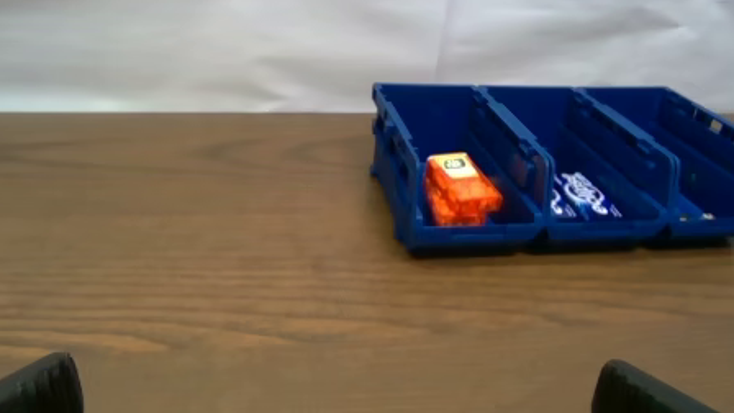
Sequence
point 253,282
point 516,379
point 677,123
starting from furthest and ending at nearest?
point 677,123 > point 253,282 > point 516,379

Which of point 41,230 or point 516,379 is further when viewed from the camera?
point 41,230

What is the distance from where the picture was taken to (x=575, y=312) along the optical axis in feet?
1.21

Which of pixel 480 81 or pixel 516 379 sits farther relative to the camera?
pixel 480 81

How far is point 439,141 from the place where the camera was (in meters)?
0.51

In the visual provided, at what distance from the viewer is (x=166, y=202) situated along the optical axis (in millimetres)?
437

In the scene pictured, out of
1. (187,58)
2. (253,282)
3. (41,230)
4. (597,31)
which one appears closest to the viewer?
(253,282)

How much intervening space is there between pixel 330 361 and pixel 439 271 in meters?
0.12

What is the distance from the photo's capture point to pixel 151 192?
17.60 inches

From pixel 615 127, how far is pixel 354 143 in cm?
24.3

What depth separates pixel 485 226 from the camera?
38.6cm

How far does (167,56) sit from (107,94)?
0.08m

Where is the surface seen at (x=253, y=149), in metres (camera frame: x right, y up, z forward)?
(-0.116, 0.057, 0.530)

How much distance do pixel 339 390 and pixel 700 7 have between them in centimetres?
61.4

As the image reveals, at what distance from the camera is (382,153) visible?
459 mm

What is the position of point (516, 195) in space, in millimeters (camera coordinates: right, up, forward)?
(112, 8, 410)

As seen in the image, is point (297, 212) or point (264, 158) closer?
point (297, 212)

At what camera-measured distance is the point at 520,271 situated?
40.3 centimetres

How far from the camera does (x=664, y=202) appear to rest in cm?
40.7

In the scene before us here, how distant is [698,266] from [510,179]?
0.16 meters

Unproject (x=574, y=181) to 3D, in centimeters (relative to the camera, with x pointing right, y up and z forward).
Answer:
(16.6, 2.1, 44.0)

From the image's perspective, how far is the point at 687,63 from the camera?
26.26 inches

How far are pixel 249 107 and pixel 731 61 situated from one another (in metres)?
0.59
